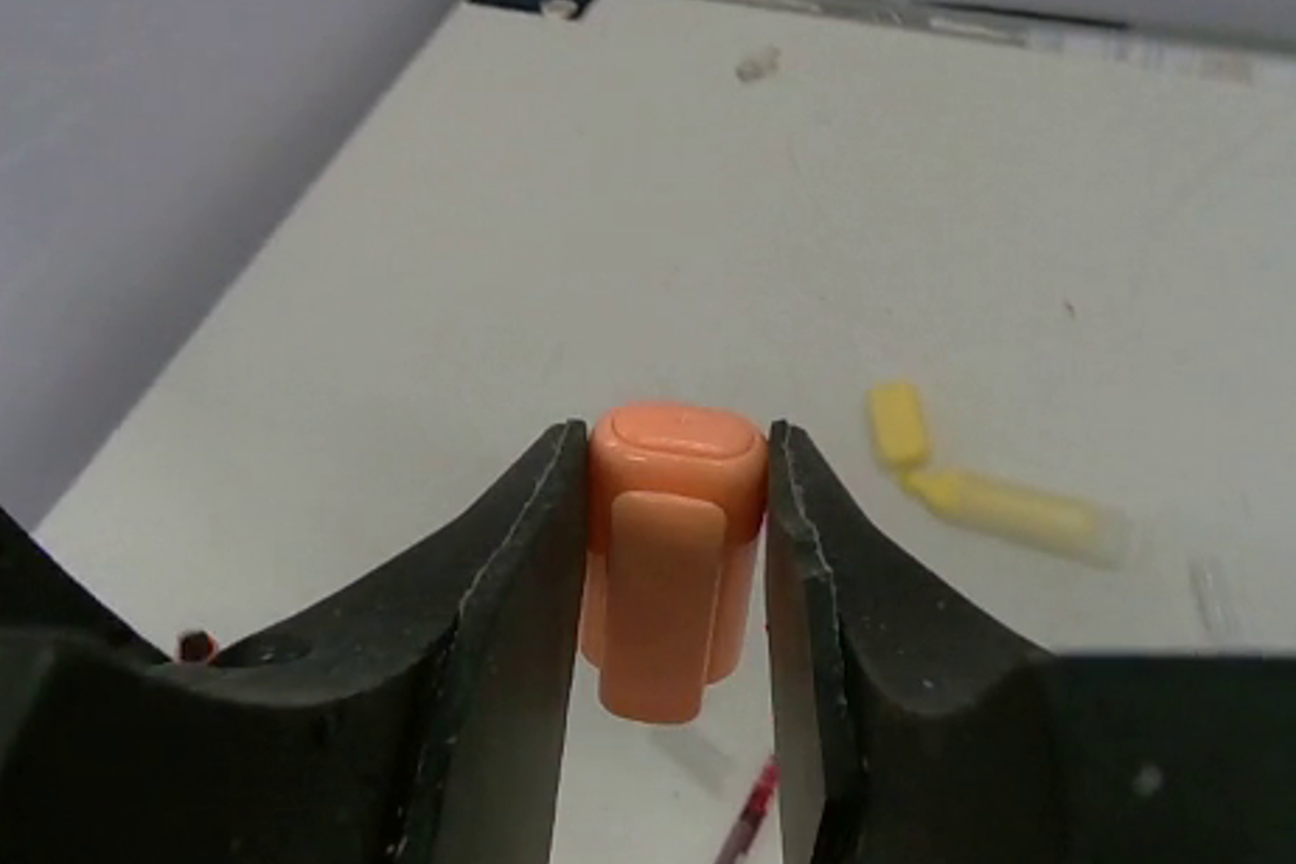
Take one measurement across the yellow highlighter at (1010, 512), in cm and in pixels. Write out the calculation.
True span ≈ 9.8 cm
Edge pixels: (905, 484), (1125, 543)
Span in the image = √((1125 − 905)² + (543 − 484)²) = 228 px
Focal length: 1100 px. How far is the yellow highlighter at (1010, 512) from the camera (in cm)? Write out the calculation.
Distance = focal length × true span / span in the image = 1100 × 9.8 / 228 = 47.3 cm
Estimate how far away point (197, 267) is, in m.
0.744
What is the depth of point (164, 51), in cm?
68.4
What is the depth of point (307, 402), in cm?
64.3
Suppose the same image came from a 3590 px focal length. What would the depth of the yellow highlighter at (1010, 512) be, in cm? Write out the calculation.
Distance = focal length × true span / span in the image = 3590 × 9.8 / 228 = 154.3 cm
